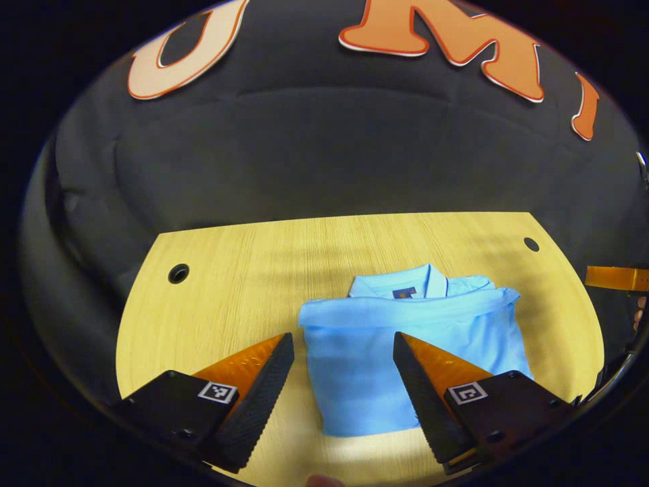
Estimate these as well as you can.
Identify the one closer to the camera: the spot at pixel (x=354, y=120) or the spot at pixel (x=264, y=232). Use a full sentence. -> Comparing the spot at pixel (x=354, y=120) with the spot at pixel (x=264, y=232), the nearer to the camera is the spot at pixel (x=354, y=120).
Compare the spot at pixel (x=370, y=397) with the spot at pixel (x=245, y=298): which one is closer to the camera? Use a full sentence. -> Out of the spot at pixel (x=370, y=397) and the spot at pixel (x=245, y=298), closest to the camera is the spot at pixel (x=370, y=397).
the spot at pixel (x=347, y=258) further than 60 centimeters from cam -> No
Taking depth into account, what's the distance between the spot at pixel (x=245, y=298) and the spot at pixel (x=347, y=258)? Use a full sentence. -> The distance separating the spot at pixel (x=245, y=298) and the spot at pixel (x=347, y=258) is roughly 20.3 centimeters.
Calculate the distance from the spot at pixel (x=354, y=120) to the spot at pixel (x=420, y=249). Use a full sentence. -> The actual distance between the spot at pixel (x=354, y=120) and the spot at pixel (x=420, y=249) is close to 29.7 centimeters.
